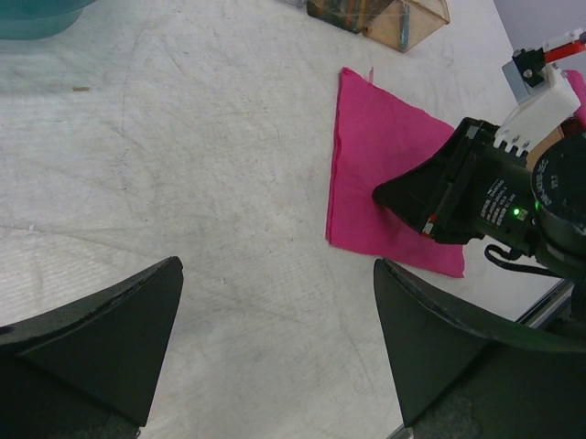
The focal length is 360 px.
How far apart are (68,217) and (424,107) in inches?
16.25

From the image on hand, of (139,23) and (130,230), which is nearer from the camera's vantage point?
(130,230)

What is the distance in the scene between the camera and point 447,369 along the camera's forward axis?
3.16 inches

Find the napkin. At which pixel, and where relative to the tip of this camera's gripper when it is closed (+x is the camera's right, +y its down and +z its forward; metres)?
(374,165), offset (0.093, -0.079, 0.233)

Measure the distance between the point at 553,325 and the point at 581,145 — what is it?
16.09 inches

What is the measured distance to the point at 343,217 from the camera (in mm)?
346

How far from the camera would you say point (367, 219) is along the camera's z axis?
360 mm

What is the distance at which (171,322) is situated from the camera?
137mm

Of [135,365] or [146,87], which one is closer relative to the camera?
[135,365]

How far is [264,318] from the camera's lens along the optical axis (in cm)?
28.2

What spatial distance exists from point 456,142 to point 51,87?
300 millimetres

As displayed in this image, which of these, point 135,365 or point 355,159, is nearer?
point 135,365

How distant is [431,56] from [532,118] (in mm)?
286

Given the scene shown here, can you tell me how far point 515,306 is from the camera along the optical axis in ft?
1.52

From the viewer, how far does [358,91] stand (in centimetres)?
39.6

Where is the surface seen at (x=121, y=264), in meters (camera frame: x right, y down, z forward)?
(-0.113, 0.027, 0.239)

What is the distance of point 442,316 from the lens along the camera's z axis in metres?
0.09

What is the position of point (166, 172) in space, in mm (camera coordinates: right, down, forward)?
(-93, -38, 269)
